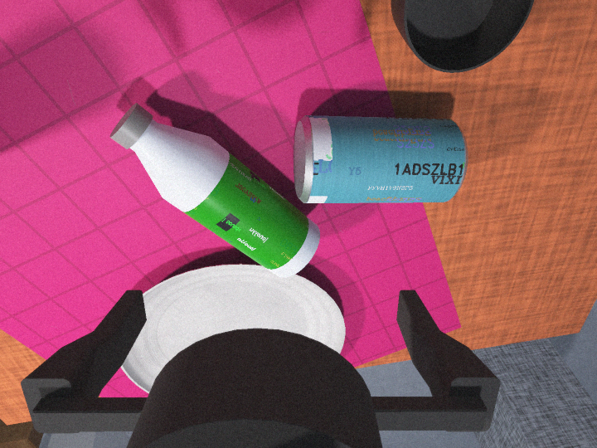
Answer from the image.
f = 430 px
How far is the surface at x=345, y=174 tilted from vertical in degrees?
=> 79
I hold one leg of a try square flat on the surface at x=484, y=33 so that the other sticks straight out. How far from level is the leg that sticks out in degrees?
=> 7
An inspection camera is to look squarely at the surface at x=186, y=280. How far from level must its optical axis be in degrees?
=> 66
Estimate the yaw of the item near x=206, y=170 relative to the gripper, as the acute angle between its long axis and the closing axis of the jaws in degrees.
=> 47
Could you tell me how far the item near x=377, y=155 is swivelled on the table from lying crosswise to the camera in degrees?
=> 5
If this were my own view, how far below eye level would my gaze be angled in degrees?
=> 52
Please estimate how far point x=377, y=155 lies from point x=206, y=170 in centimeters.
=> 12
